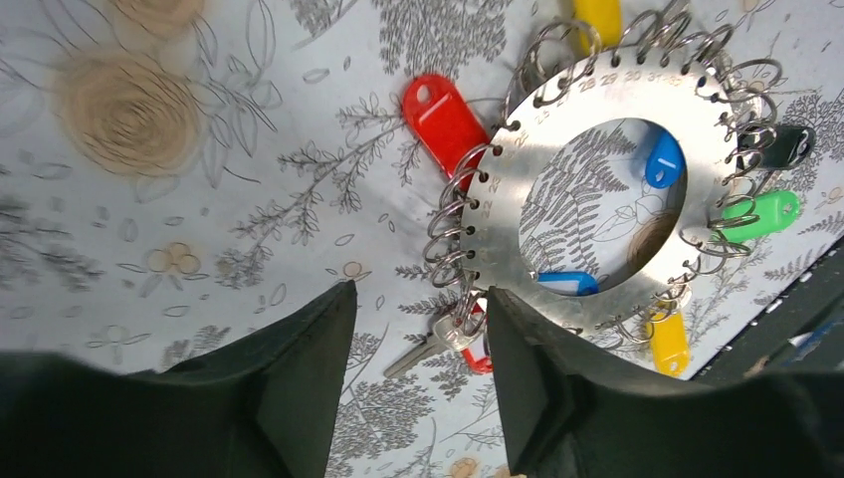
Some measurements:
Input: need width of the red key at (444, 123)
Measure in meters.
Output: 0.022 meters
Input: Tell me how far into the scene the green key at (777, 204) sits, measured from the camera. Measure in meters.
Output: 0.218 meters
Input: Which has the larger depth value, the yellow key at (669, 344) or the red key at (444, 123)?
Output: the yellow key
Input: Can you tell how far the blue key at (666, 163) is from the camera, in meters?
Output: 0.191 meters
